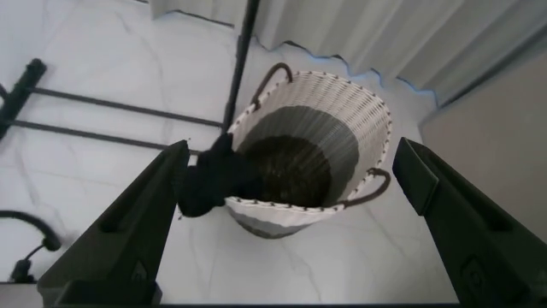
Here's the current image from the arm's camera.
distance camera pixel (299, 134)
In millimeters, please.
975 mm or so.

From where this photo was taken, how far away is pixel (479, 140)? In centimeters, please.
It's roughly 112.8 cm from the lens.

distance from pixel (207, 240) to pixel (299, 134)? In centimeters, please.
I get 47.6 cm.

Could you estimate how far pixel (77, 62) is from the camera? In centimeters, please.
Around 108.2 cm.

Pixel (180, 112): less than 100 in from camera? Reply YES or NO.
YES

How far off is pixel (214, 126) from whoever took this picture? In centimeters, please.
110.7 cm.

